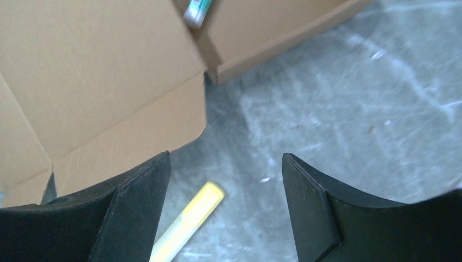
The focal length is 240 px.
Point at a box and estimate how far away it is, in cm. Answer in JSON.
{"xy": [104, 60], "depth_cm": 20.8}
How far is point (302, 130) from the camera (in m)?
0.259
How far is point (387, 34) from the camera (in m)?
0.268
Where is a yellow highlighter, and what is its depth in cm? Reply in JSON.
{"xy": [169, 245], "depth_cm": 23.5}
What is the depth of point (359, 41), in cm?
26.6
